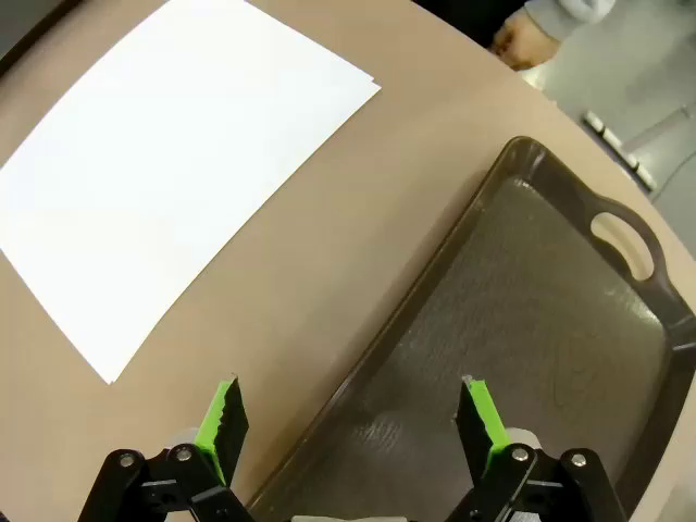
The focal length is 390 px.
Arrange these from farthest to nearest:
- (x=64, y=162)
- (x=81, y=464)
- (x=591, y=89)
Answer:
(x=591, y=89) > (x=64, y=162) > (x=81, y=464)

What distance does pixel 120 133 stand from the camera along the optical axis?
0.251m

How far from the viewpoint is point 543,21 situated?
0.393 meters

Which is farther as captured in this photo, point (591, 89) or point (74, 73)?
point (591, 89)

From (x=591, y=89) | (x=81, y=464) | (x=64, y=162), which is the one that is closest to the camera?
(x=81, y=464)

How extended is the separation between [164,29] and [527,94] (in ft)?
1.102

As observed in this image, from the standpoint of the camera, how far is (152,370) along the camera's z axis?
0.743 feet

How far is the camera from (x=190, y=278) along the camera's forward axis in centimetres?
24.1

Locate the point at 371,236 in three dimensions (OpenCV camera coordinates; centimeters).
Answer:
(1.3, -2.3, 26.5)

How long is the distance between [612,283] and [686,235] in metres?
1.675

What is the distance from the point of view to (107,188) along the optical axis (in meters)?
0.242

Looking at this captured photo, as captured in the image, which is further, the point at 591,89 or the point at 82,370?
the point at 591,89

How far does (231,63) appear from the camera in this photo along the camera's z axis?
0.274 m

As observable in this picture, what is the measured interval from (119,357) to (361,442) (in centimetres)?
16.9

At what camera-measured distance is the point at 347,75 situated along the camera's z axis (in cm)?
28.7

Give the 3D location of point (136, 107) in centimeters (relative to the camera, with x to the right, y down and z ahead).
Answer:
(-16.8, -12.8, 25.6)

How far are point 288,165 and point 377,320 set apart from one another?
122mm

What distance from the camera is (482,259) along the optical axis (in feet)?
0.888

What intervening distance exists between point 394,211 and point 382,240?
0.92 inches

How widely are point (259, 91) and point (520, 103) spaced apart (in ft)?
0.745

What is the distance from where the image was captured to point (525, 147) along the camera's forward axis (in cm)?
27.0

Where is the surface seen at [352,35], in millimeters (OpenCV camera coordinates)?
(1, -203, 297)

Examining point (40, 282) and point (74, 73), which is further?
point (74, 73)
